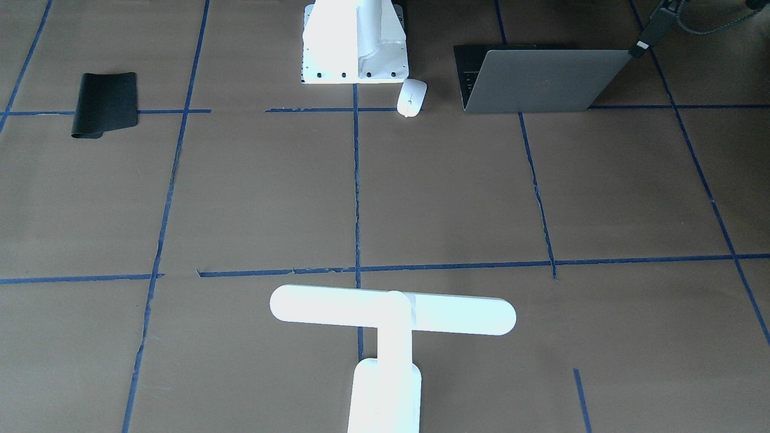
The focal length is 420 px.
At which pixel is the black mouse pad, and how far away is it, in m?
(105, 102), 0.975 m
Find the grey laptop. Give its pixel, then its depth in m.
(497, 78), 0.877 m
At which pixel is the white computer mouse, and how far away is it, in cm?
(411, 95), 99.2 cm
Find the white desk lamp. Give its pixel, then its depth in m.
(387, 391), 0.423 m
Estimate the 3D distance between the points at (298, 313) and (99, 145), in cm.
76.2
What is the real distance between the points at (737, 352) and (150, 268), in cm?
115.2
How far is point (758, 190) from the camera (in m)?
0.962
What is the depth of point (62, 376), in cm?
73.5
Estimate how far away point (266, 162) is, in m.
0.927
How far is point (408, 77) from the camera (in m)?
1.038
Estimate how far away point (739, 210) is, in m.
0.930
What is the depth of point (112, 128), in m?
0.944
